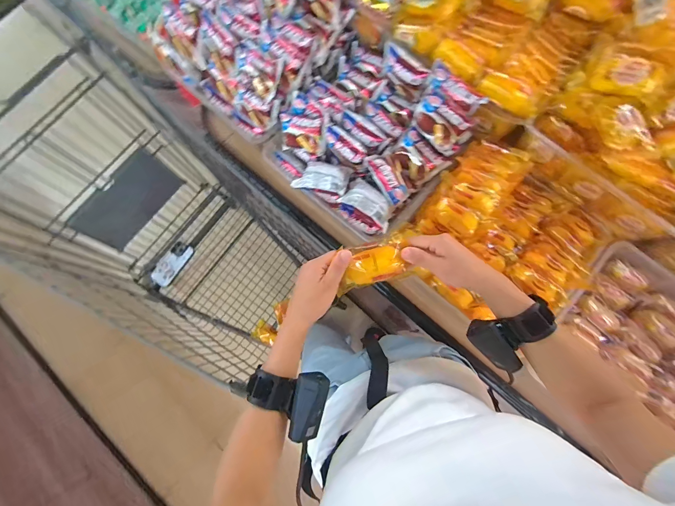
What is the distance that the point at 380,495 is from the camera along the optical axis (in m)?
0.221

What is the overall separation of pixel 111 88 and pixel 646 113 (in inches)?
39.62

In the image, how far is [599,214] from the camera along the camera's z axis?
1.756ft

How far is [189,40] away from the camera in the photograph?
0.564 meters

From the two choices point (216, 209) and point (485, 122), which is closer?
point (485, 122)

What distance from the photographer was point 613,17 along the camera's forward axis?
48.5 centimetres

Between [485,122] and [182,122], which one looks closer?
[485,122]

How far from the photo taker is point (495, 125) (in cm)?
54.8

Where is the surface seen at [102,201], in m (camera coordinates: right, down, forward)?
(-0.607, -0.134, 0.777)

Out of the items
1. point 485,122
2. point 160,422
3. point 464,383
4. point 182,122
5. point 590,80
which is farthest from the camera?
point 160,422

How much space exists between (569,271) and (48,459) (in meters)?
1.582

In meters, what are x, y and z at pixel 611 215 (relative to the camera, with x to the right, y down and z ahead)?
(0.468, -0.063, 0.515)

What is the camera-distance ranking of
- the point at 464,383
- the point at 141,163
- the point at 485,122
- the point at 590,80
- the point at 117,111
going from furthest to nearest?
the point at 141,163
the point at 117,111
the point at 485,122
the point at 590,80
the point at 464,383

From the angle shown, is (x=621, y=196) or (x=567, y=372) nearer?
(x=567, y=372)

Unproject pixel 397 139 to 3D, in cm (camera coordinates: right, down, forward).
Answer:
(11.3, -21.3, 56.8)

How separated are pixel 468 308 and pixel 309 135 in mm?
413

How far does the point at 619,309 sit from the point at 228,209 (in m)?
1.037

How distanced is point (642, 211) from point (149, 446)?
1614 millimetres

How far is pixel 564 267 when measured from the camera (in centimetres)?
50.6

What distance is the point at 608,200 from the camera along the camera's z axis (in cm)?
49.4

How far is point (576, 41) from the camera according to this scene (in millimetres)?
515

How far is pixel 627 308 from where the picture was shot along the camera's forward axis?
0.531m

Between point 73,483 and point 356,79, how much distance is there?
58.01 inches
